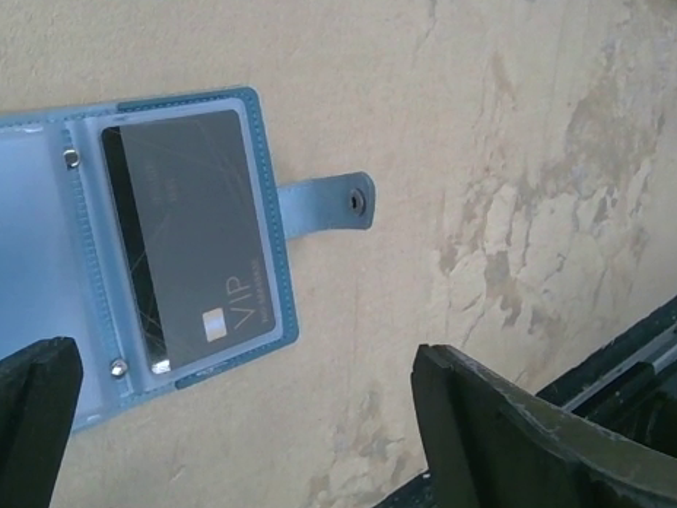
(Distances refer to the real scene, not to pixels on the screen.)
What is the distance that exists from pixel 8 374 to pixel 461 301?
27.1 centimetres

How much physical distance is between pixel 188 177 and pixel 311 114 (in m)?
0.072

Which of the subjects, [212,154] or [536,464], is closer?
[536,464]

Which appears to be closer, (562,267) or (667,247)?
(562,267)

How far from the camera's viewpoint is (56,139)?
184 mm

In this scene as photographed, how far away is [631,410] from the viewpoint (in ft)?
1.563

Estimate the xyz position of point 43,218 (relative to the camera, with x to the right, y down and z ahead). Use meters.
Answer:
(-0.089, -0.011, 0.181)

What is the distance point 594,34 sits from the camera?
432 millimetres

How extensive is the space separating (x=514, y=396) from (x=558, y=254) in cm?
32.7

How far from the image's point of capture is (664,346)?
54.3 cm

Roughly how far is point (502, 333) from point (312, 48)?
202 mm

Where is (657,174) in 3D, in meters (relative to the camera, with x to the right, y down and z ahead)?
(0.245, -0.062, 0.512)

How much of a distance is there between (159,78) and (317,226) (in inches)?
3.37

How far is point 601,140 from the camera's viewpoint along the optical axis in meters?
0.447

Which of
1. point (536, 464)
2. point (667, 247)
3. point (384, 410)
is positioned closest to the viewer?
point (536, 464)

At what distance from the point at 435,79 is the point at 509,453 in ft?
0.843

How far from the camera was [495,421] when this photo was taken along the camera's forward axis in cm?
9.9

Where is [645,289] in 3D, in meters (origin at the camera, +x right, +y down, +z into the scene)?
(0.235, 0.027, 0.508)

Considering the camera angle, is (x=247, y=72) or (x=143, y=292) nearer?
(x=143, y=292)

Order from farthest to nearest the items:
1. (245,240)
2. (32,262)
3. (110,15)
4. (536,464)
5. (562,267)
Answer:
(562,267), (245,240), (110,15), (32,262), (536,464)

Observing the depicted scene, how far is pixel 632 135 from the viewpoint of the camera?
47.6 cm

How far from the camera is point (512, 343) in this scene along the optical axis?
38.5cm

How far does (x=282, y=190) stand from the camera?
0.254 m
